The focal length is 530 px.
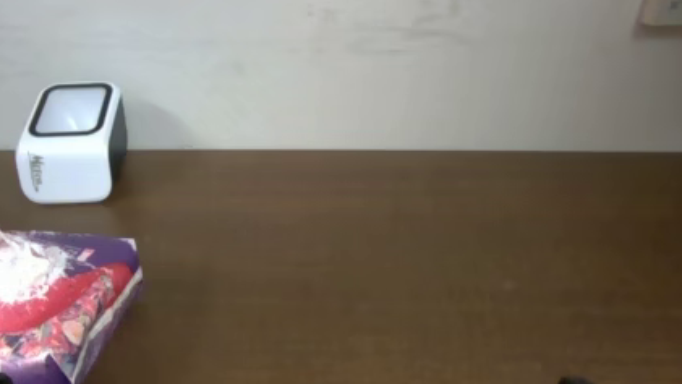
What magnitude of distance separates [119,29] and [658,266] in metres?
0.559

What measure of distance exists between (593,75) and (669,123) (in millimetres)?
114

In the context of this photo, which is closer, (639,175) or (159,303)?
(159,303)

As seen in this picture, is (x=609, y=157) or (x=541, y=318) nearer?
(x=541, y=318)

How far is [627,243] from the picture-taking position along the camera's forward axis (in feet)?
1.551

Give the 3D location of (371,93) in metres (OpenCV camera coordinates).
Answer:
(0.033, -0.111, 0.608)

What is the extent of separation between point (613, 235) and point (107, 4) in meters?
0.546

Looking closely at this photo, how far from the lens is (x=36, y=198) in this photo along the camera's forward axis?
1.591 ft

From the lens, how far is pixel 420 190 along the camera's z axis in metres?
0.549

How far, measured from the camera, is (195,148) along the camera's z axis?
0.628 m

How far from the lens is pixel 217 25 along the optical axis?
0.563 m

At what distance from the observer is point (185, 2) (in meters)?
0.551

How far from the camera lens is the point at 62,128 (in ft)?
1.622

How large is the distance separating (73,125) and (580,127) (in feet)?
1.827

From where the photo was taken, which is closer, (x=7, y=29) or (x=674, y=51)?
(x=7, y=29)

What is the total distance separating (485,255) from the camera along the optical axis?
447 mm

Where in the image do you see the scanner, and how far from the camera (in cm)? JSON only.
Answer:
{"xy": [73, 122], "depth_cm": 50.1}

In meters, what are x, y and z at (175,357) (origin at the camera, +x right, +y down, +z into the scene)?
(-0.107, 0.107, 0.325)
